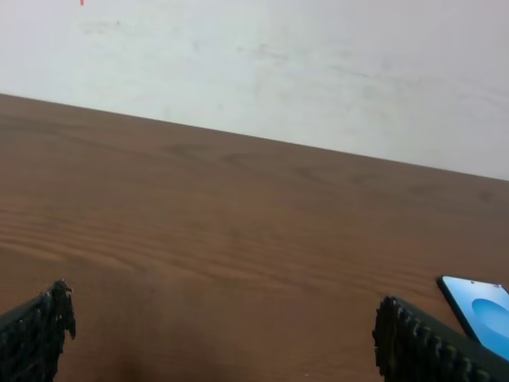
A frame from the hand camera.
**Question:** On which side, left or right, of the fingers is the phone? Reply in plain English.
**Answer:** The lateral correction needed for the phone is to the right.

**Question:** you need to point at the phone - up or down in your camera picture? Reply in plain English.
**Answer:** For pointing at the phone, the required shift in the wrist image is down.

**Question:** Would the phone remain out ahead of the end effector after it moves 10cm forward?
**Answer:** Yes

